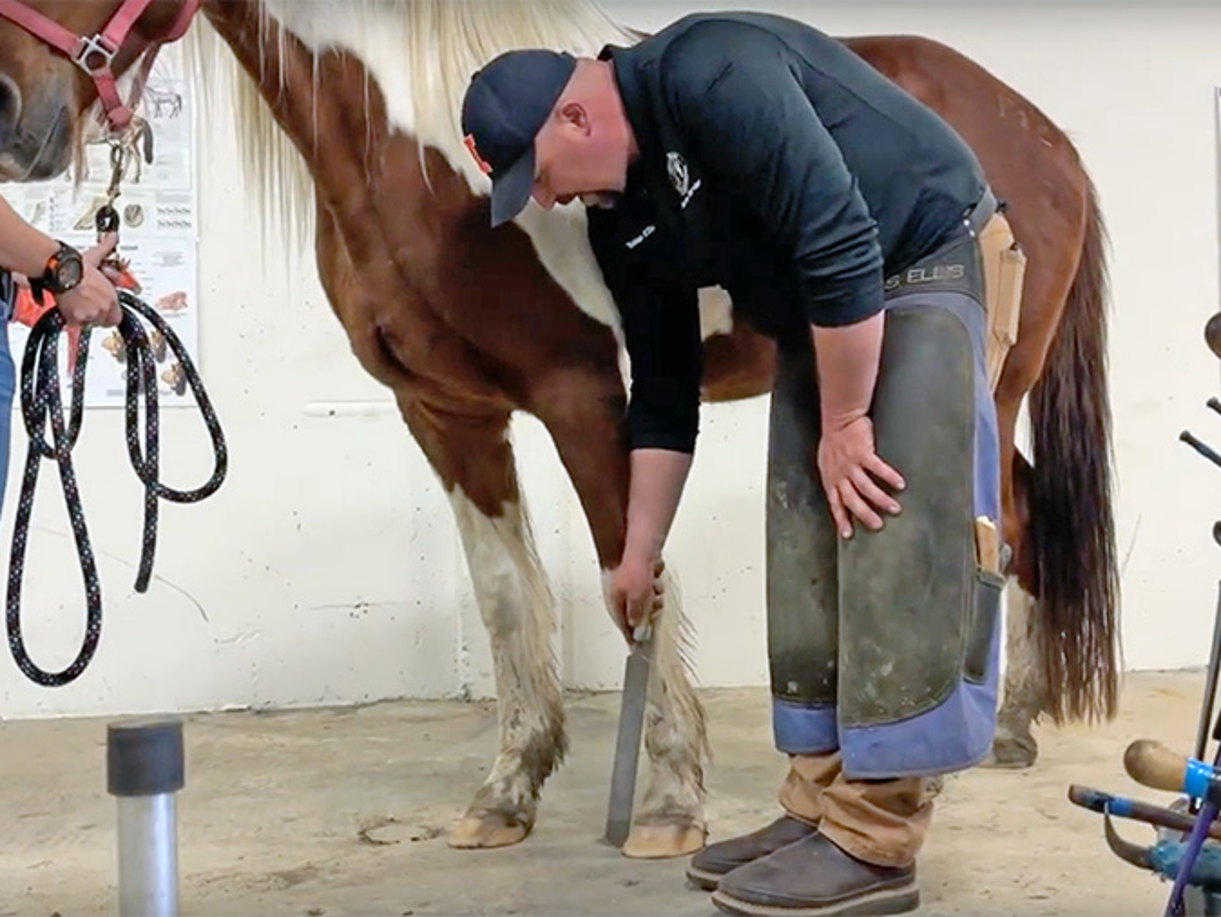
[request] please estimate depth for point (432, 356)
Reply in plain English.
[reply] Depth: 3.08 meters.
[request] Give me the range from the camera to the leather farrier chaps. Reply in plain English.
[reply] Close to 2.49 meters.
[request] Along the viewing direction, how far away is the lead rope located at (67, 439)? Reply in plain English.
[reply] 2.61 meters from the camera.
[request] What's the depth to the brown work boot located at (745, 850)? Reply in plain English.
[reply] It's about 2.80 meters away.
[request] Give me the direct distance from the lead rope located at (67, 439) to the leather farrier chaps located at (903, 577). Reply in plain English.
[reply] It comes to 1.23 meters.
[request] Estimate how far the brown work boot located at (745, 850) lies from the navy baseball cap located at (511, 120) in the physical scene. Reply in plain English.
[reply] approx 1.18 meters
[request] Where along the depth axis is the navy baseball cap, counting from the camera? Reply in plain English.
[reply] Maybe 2.50 meters.
